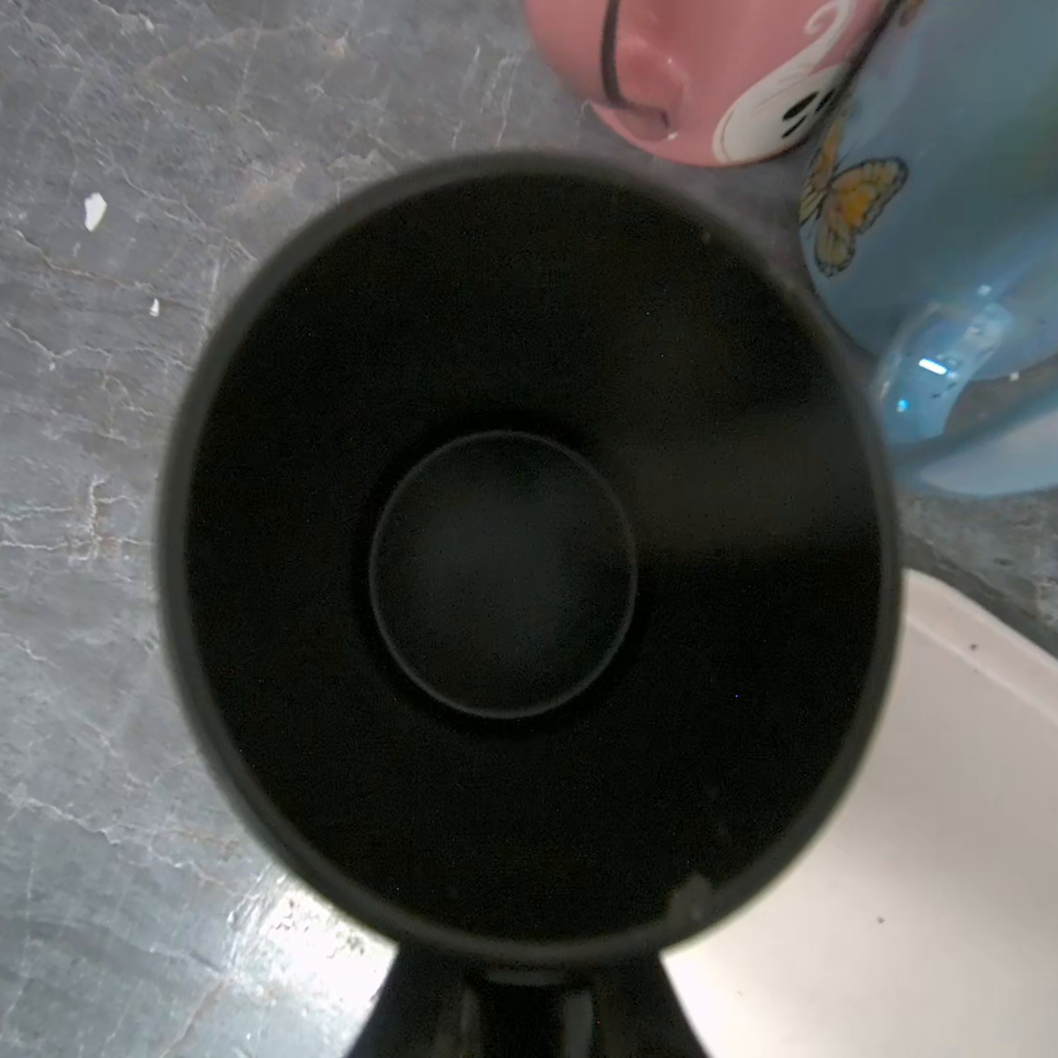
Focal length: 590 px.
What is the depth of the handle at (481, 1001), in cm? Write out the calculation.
Actual span ~ 3.2 cm
Edge pixels: (376, 1001), (677, 1001)
Span in the image = 677 - 376 = 301 px
Distance from the camera = focal length * actual span / span in the image = 590 * 3.2 / 301 = 6.3 cm
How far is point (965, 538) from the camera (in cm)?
16.3
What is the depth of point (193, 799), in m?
0.157
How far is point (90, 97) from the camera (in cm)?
17.7
